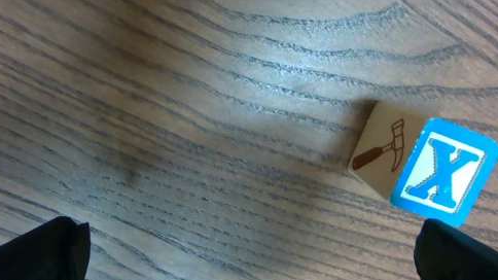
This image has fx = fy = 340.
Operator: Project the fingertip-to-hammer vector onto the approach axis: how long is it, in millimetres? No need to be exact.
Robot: Around 34 mm
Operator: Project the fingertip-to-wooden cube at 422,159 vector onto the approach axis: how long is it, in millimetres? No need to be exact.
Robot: Around 18 mm
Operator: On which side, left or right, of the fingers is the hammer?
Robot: Right
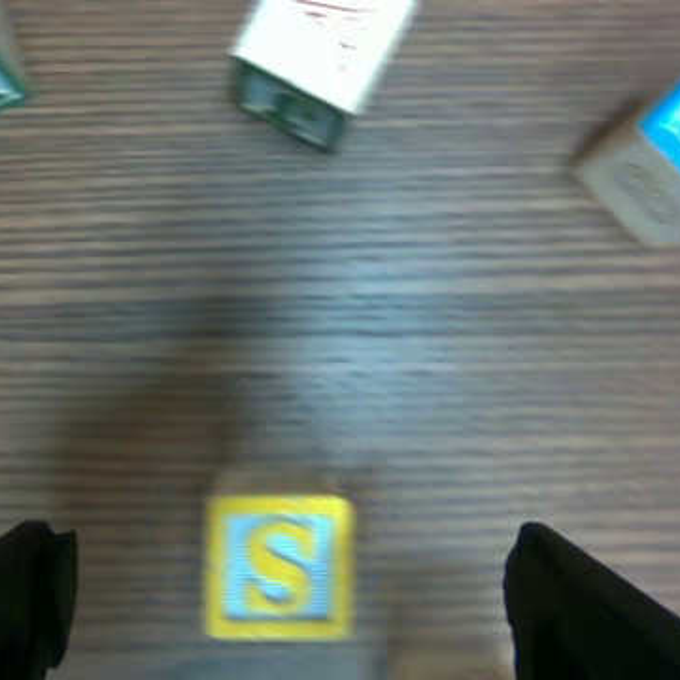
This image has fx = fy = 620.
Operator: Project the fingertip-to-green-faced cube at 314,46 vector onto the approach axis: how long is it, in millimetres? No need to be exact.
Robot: Around 77 mm
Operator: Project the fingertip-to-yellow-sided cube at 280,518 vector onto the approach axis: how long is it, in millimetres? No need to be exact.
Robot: Around 28 mm
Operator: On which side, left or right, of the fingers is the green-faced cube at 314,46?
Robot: Right
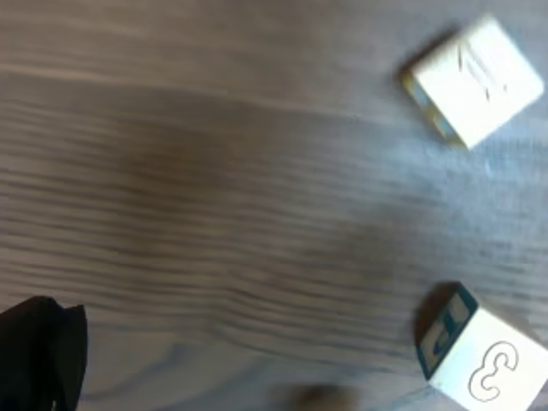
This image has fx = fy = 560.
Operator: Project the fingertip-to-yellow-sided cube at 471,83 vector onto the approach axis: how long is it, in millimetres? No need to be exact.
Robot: Around 91 mm
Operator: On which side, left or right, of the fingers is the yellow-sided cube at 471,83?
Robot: Right
